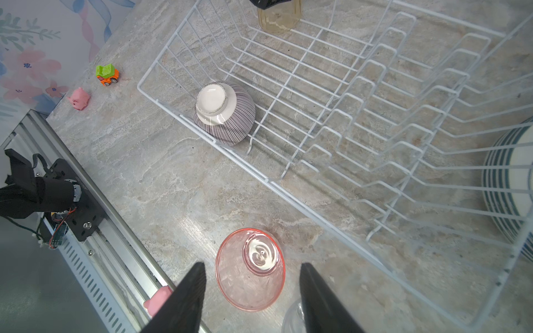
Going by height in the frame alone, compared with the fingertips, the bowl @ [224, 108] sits higher.
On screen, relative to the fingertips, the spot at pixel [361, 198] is higher.
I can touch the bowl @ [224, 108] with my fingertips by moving 0.04 meters to the left, 0.03 meters up and 0.23 meters forward.
